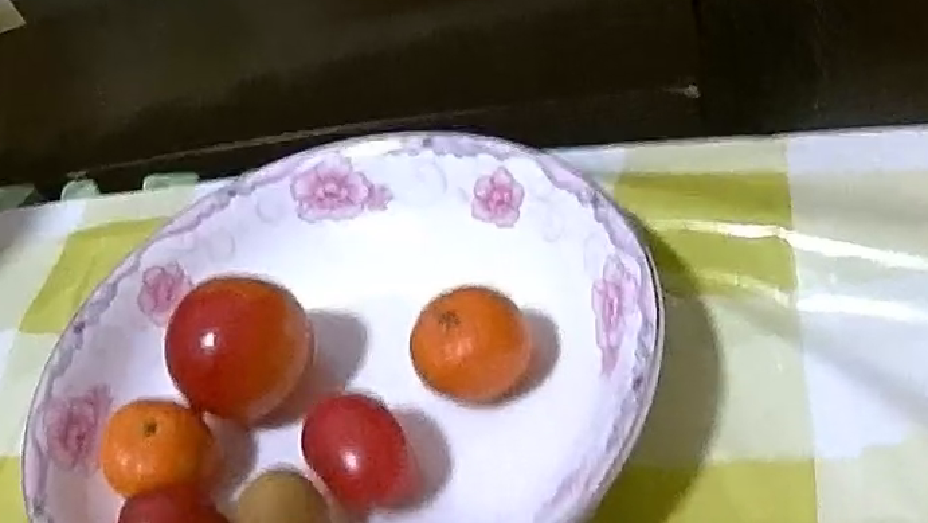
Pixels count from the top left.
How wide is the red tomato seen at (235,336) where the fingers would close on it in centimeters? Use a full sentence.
To fit around the red tomato seen at (235,336), the fingers should spread 4.2 cm.
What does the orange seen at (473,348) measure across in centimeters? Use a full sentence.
A gripper closing on the orange seen at (473,348) needs an opening of about 3.3 cm.
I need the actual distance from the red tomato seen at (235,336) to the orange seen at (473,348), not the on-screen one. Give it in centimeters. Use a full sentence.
The distance of the red tomato seen at (235,336) from the orange seen at (473,348) is about 6.6 cm.
